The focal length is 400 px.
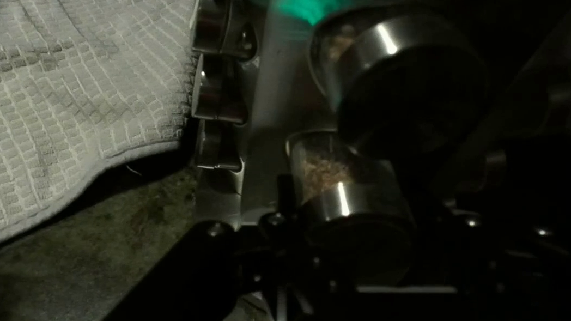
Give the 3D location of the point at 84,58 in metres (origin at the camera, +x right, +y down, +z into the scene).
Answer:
(-0.220, -0.112, 0.430)

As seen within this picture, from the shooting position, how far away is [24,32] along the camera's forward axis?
1.408 feet

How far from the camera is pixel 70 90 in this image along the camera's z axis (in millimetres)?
391

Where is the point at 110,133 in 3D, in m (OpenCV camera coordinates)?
(-0.160, -0.024, 0.361)

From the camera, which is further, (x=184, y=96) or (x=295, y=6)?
(x=184, y=96)

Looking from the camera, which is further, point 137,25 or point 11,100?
point 137,25

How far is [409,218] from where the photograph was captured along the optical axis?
0.445 feet

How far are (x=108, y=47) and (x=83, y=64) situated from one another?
39 millimetres

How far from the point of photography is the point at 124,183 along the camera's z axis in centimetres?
35.8

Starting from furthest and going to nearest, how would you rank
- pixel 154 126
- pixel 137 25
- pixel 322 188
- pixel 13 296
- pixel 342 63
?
pixel 137 25 > pixel 154 126 > pixel 13 296 > pixel 322 188 > pixel 342 63

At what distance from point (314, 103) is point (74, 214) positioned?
0.275 meters

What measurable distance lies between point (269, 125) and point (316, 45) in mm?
45

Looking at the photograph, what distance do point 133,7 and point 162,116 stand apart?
21.5 cm

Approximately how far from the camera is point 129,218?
13.40 inches

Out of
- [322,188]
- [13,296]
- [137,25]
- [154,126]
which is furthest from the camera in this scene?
[137,25]

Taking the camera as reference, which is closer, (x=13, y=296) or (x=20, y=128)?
(x=13, y=296)

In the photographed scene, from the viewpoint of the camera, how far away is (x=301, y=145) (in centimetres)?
15.6

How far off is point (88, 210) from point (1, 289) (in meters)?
0.083

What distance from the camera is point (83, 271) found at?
0.310 metres

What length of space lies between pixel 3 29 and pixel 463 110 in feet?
1.610

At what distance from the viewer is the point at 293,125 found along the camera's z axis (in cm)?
15.9

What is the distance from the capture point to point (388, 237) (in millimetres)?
136

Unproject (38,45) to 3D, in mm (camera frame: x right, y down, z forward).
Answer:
(-266, -124, 421)
